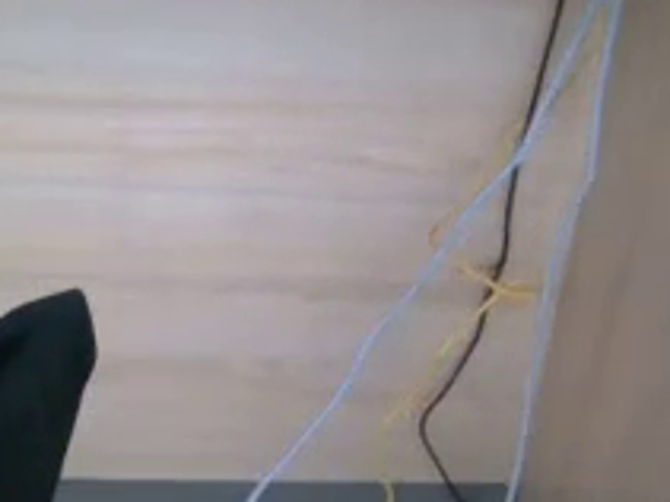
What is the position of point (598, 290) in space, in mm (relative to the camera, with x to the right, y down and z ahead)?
(232, 38, 924)

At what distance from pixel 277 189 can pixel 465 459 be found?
0.44 meters

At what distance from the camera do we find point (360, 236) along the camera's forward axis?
1059 mm

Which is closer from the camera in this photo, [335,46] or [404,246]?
[335,46]

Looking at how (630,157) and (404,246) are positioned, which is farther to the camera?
(404,246)

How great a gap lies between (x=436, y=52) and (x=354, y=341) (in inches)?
13.87

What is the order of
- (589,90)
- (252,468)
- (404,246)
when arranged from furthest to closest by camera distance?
(252,468), (404,246), (589,90)

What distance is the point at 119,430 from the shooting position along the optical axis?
1.26m

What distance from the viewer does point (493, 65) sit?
93.0 cm

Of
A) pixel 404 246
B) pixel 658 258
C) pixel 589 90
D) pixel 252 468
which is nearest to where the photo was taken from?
pixel 658 258

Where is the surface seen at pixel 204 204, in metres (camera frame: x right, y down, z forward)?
(-0.120, -0.038, 1.045)

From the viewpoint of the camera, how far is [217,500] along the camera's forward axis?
4.194ft

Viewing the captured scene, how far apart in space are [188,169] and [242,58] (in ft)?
0.43

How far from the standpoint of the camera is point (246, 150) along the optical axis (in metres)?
1.00

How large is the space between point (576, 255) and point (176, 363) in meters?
0.46

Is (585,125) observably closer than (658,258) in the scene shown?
No

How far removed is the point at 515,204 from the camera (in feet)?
3.34

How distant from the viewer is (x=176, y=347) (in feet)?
3.84

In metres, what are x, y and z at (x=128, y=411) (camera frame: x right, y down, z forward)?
(-0.233, 0.189, 1.240)

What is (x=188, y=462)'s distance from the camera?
129.1 centimetres

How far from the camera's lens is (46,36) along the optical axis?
0.94 meters

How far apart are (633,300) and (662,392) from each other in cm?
10.0

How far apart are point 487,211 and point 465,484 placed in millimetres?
415
